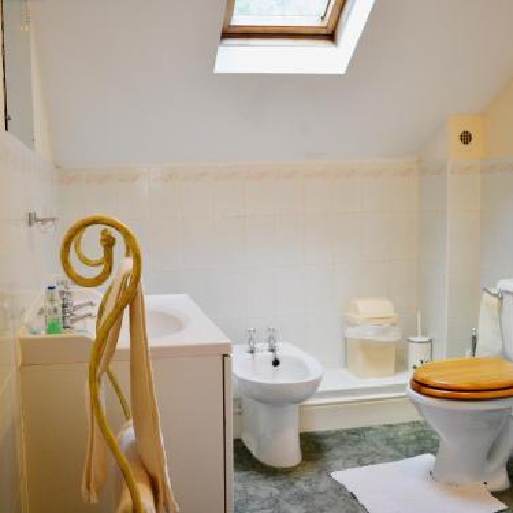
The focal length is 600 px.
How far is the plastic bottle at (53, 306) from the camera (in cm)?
165.6
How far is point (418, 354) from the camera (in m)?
3.211
